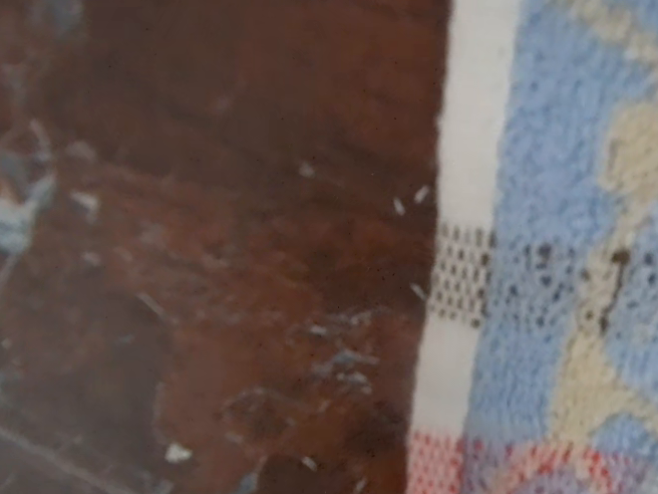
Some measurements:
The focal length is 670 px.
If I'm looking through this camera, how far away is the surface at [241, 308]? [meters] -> 0.079
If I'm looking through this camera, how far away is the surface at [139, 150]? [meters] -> 0.075
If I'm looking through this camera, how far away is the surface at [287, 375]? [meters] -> 0.081
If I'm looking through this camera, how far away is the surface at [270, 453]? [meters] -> 0.085
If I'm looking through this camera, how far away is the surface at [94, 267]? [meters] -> 0.080
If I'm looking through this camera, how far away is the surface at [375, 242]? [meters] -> 0.074
